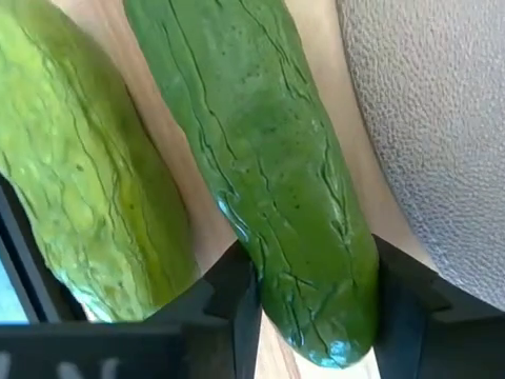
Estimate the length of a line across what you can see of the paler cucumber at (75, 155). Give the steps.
True size ≈ 3.8 cm
Edge pixels: (15, 189), (139, 120)
Apparent size = √((139 - 15)² + (189 - 120)²) = 142 px
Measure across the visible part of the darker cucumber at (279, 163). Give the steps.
True size ≈ 3.1 cm
Edge pixels: (211, 194), (337, 138)
Apparent size = √((337 - 211)² + (194 - 138)²) = 138 px
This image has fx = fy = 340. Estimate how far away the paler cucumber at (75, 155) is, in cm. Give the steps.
Distance = focal length × true size / apparent size = 340 × 3.8 / 142 = 9.1 cm
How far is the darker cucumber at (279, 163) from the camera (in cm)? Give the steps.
Distance = focal length × true size / apparent size = 340 × 3.1 / 138 = 7.6 cm
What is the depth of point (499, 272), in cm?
9.2
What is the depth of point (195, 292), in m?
0.065
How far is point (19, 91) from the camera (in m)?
0.086
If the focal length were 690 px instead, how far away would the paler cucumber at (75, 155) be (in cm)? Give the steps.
Distance = focal length × true size / apparent size = 690 × 3.8 / 142 = 18.5 cm
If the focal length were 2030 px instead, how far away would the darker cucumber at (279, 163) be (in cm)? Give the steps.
Distance = focal length × true size / apparent size = 2030 × 3.1 / 138 = 45.6 cm
